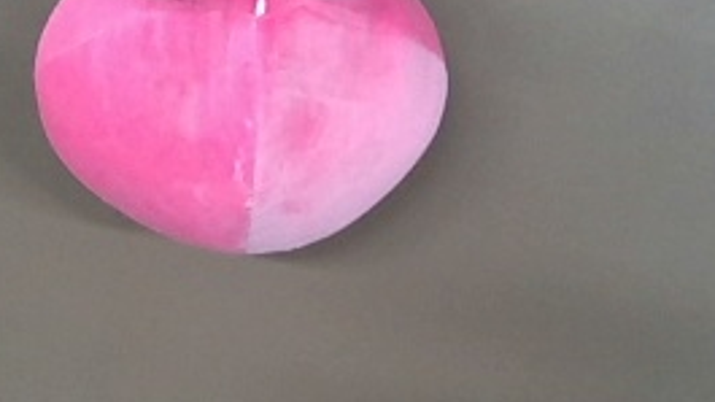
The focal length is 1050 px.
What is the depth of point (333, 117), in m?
0.44
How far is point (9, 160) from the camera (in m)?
0.56
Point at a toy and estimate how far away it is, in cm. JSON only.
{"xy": [244, 79], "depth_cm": 42.3}
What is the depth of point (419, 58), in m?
0.47
